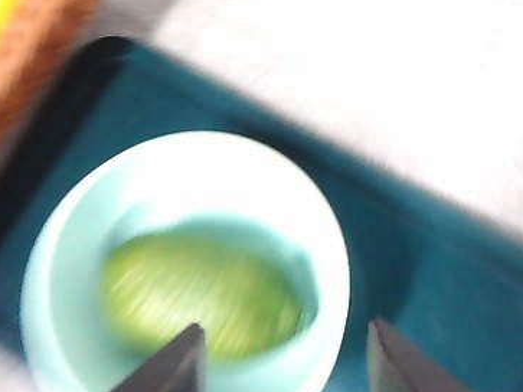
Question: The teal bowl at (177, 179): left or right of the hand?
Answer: Left

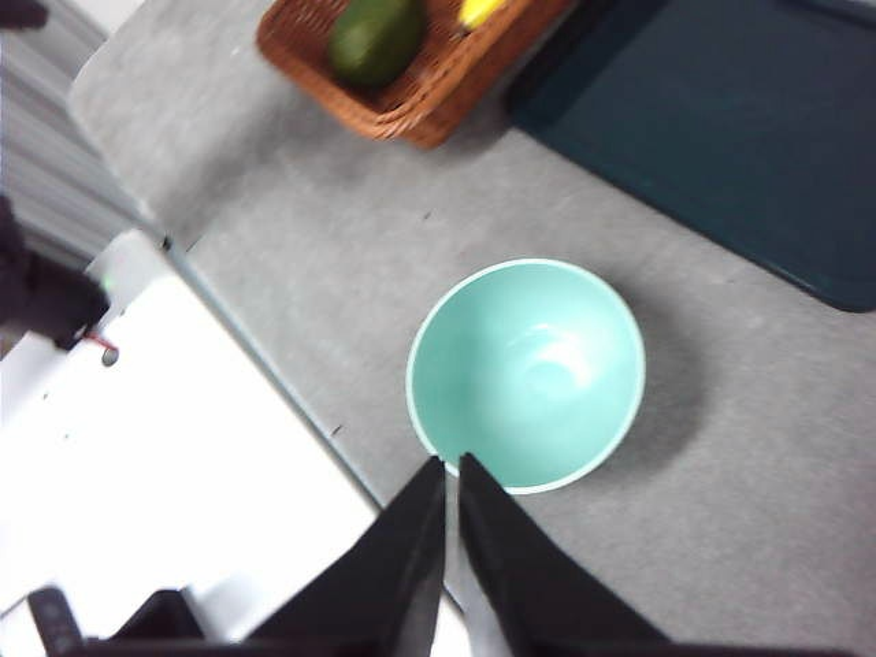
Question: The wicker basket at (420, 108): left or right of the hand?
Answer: Left

